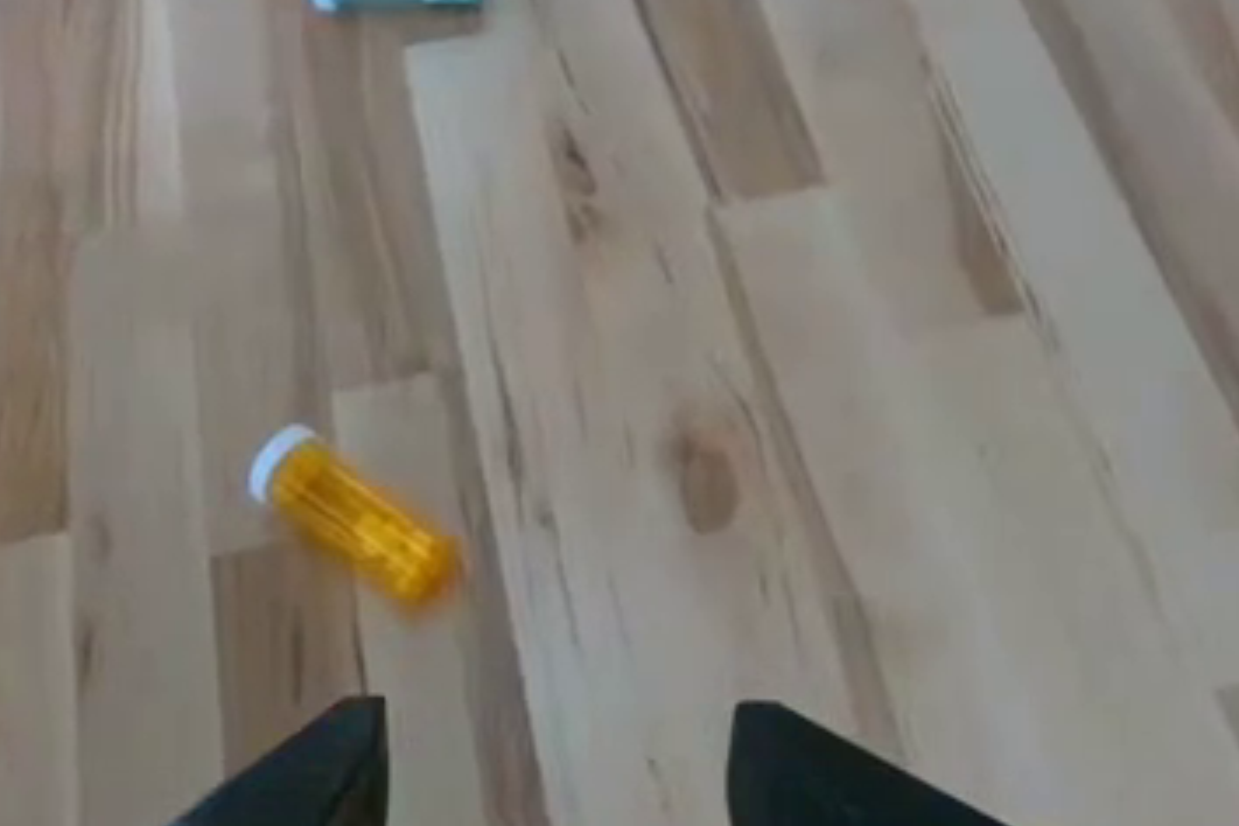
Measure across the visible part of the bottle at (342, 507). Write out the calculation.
Actual size ≈ 6.6 cm
Opposite edges: (264, 452), (450, 583)
Apparent size = sqrt((450 - 264)^2 + (583 - 452)^2) = 228 px
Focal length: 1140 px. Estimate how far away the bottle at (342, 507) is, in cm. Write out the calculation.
Depth = focal length * actual size / apparent size = 1140 * 6.6 / 228 = 33.0 cm
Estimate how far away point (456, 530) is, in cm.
33.9
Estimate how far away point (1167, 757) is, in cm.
29.2
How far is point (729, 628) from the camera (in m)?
0.319
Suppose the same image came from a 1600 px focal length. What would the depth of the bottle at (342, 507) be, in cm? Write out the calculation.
Depth = focal length * actual size / apparent size = 1600 * 6.6 / 228 = 46.3 cm
